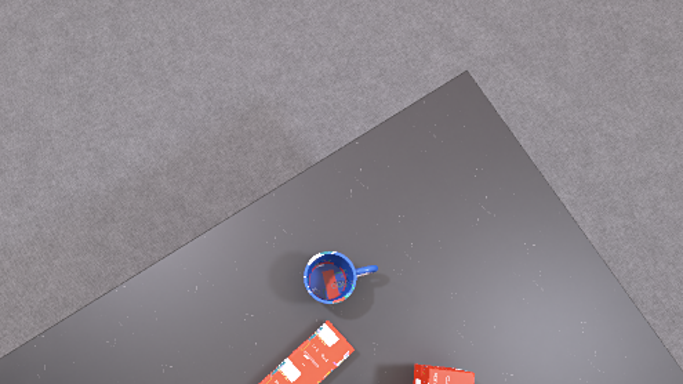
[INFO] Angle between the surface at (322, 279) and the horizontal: 0°
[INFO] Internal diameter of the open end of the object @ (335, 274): 0.072 meters
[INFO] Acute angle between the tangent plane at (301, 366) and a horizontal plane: 0°
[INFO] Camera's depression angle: 76°
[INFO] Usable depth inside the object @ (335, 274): 0.079 meters
